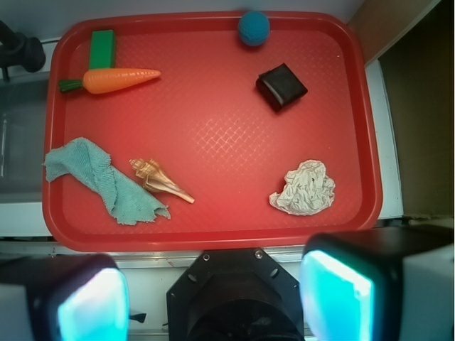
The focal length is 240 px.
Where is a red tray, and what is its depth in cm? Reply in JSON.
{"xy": [212, 226], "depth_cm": 28.1}
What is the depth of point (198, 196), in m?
0.283
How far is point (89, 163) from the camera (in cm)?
27.4
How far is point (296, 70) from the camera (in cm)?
29.9
